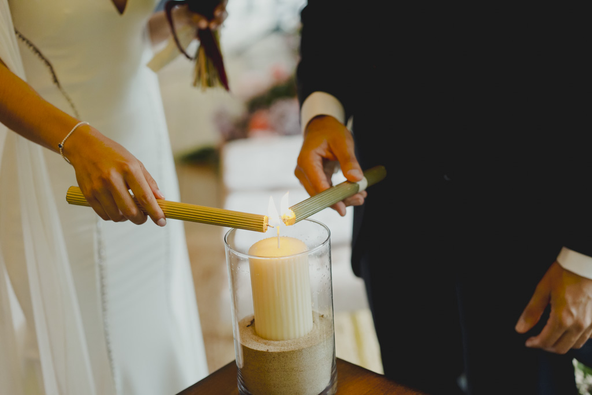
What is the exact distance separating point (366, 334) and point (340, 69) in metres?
1.47

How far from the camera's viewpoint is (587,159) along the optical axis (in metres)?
0.72

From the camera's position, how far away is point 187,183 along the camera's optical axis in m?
3.59

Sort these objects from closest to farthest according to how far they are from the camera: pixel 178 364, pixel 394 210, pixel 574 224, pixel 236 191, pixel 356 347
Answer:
1. pixel 574 224
2. pixel 394 210
3. pixel 178 364
4. pixel 356 347
5. pixel 236 191

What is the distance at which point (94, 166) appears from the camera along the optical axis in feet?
2.17

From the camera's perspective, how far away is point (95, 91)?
1.08 meters

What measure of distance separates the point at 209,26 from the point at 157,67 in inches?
7.0

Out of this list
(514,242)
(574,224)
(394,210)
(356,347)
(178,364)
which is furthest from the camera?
(356,347)

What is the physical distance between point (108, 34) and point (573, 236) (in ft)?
3.36

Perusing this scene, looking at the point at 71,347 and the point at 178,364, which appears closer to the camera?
the point at 71,347

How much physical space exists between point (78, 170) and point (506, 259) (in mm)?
778

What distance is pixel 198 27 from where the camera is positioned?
1199 millimetres

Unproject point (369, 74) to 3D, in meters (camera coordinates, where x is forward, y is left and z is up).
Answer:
(1.02, -0.16, 0.27)

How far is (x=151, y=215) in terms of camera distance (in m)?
0.64

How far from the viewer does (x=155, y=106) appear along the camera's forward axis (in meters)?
1.19

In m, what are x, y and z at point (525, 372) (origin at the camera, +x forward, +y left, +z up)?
(0.92, -0.46, -0.35)

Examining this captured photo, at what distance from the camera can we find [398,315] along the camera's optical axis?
109 centimetres

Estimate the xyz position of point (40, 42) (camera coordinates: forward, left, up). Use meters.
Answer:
(1.00, 0.56, 0.34)

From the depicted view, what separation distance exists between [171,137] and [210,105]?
391mm

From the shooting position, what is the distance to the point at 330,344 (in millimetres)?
605

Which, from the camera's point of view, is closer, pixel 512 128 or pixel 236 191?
pixel 512 128

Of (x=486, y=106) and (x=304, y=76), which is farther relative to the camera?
(x=304, y=76)

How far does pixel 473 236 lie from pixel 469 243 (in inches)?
0.7
